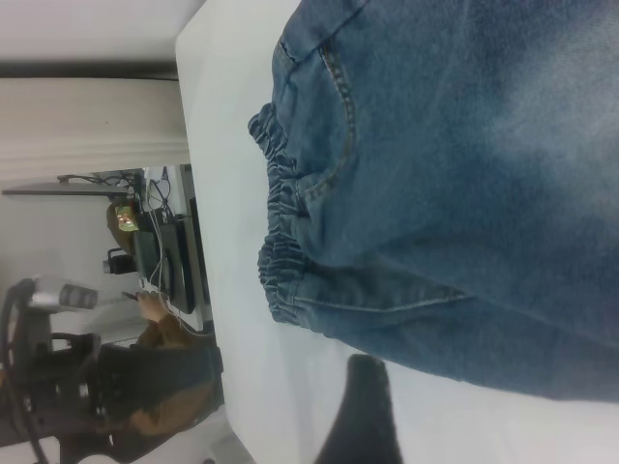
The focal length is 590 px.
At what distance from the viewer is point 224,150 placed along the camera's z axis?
73.3 centimetres

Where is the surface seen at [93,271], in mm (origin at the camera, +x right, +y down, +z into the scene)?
(-1049, 170, 2946)

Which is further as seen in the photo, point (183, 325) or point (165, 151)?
point (183, 325)

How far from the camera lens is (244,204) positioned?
0.688 metres

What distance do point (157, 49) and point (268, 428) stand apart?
567 millimetres

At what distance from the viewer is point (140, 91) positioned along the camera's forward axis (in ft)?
3.049

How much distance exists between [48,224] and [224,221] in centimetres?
229.3

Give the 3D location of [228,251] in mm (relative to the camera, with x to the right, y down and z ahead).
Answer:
(-101, 20, 790)

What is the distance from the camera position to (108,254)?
2963 mm

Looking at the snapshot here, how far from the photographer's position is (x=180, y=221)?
5.533 ft

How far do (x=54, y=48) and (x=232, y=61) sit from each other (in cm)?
33.9

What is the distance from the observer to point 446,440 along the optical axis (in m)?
0.090

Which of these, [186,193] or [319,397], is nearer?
[319,397]

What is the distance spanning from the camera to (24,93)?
0.856 meters

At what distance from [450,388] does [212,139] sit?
0.525 m

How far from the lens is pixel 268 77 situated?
1.814 feet

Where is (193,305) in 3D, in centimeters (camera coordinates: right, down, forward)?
(-32.2, 20.2, 172.0)

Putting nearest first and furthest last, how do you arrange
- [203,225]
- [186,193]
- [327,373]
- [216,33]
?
[327,373] < [216,33] < [203,225] < [186,193]

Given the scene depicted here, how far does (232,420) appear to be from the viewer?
941 millimetres

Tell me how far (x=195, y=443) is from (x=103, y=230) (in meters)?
1.117

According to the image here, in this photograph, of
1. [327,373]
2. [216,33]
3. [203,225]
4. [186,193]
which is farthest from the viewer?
[186,193]

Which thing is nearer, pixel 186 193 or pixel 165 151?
pixel 165 151

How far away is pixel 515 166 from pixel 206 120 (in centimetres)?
60.3
